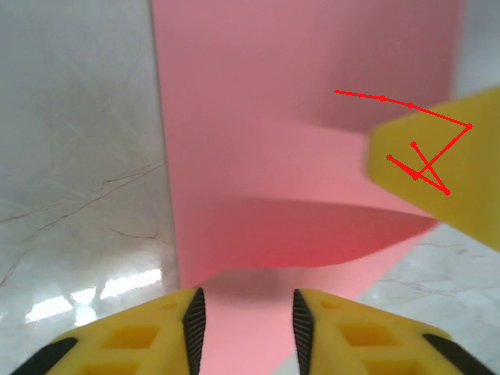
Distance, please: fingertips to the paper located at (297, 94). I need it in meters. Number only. 0.085
